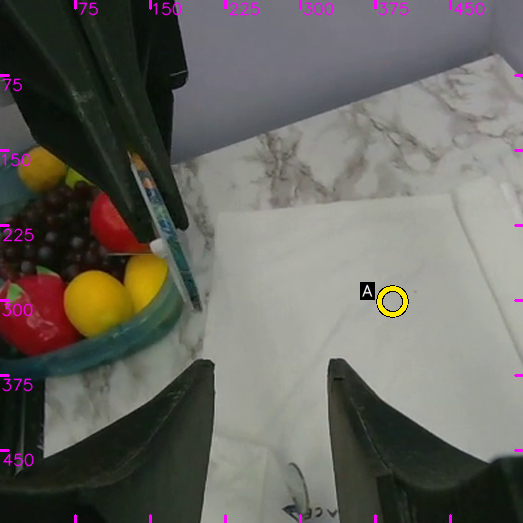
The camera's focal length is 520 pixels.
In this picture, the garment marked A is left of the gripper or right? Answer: Right.
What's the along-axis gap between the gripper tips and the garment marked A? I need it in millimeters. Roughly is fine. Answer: 280 millimeters.
